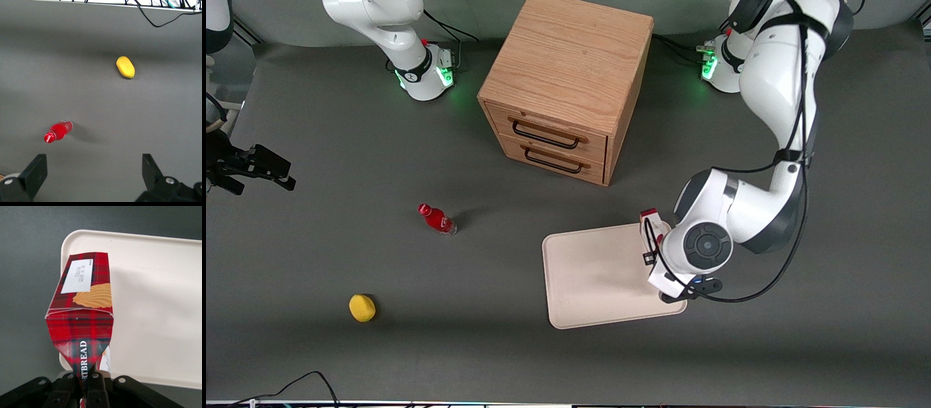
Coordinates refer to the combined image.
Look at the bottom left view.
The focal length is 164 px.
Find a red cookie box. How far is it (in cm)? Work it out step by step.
Location: (83, 311)
Endpoints: (46, 320), (112, 315)
Size in the image = sqrt((112 - 46)^2 + (320 - 315)^2) = 66 px
Physical size: about 4.3 cm
Depth = focal length * physical size / size in the image = 164 * 4.3 / 66 = 10.7 cm
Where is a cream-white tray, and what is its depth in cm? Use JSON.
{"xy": [164, 302], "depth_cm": 29.0}
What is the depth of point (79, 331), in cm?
10.9
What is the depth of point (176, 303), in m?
0.289
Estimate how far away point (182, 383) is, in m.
0.334
